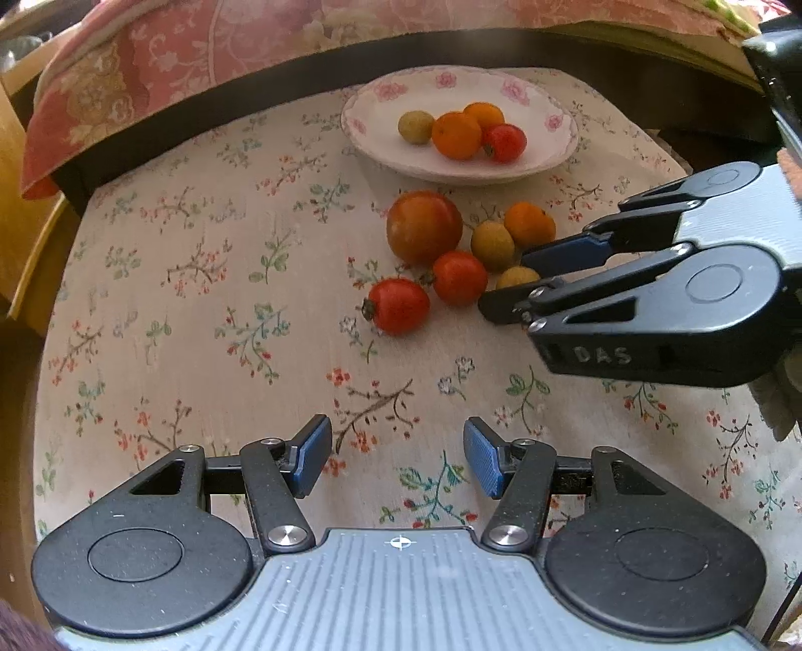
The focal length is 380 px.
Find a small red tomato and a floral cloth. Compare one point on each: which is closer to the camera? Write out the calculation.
Small red tomato: at (396, 304), depth ≈ 18.3 cm
Floral cloth: at (207, 319), depth ≈ 20.7 cm
Depths: 18.3 < 20.7
Closer: small red tomato
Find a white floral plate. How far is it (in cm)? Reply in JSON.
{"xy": [435, 89], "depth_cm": 29.4}
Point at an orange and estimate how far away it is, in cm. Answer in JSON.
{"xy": [455, 132], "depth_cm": 23.3}
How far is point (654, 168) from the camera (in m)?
0.257
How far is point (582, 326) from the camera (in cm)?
10.5
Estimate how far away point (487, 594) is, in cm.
4.3
